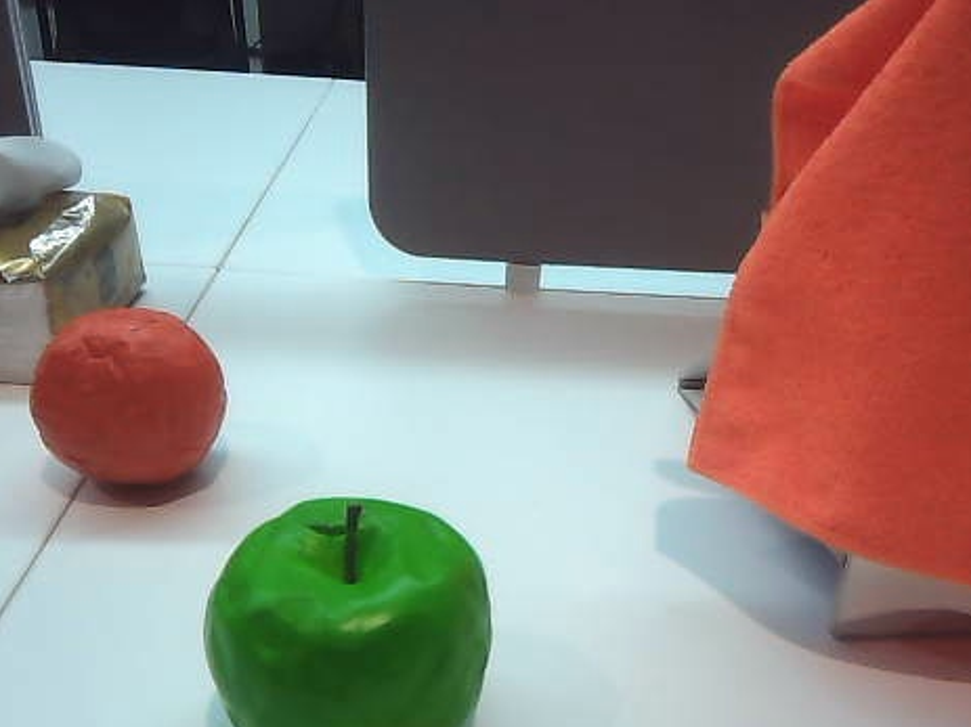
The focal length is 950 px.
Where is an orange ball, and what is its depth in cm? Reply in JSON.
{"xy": [128, 384], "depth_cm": 36.4}
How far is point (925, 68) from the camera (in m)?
0.268
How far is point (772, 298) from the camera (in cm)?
31.8
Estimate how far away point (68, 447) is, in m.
0.373
